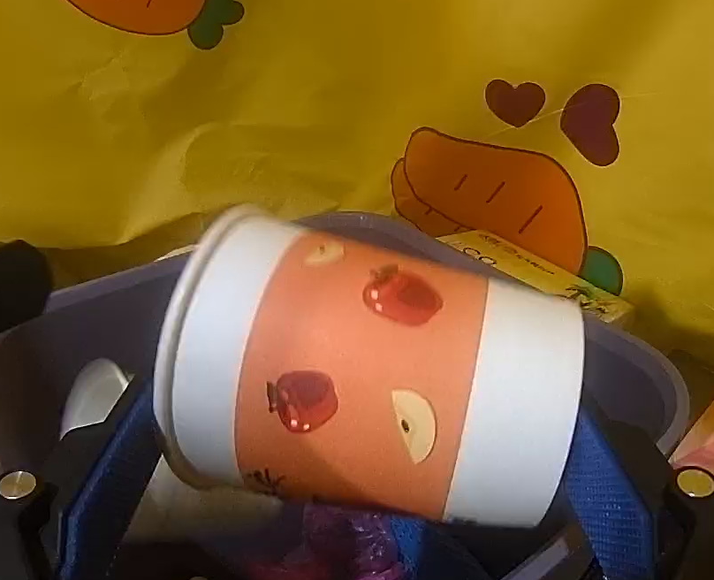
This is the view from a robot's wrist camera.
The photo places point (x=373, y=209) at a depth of 19.0 inches.
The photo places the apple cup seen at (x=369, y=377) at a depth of 3.9 inches.
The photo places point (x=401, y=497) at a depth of 3.9 inches.
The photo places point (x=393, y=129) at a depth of 16.3 inches.
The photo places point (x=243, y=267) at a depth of 4.4 inches.
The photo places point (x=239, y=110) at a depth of 18.5 inches.
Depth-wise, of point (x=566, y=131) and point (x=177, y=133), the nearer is point (x=566, y=131).
